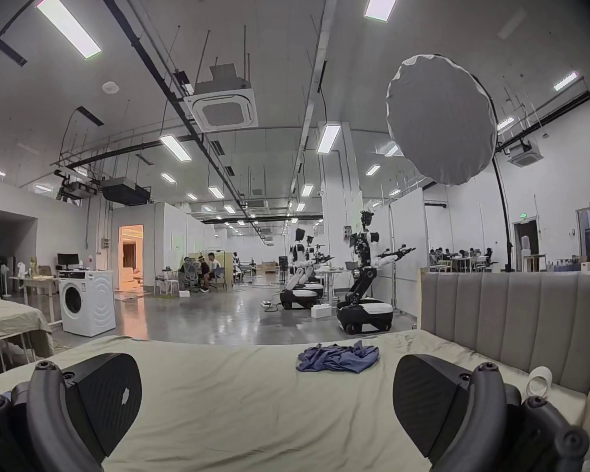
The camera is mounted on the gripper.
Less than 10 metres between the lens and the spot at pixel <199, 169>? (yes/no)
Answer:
Yes
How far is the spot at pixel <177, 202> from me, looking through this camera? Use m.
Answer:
7.90 metres
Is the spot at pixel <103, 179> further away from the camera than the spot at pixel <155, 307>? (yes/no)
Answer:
Yes
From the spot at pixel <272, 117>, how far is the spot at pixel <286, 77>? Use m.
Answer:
1.76 metres
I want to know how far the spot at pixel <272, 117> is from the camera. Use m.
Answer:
6.51 metres
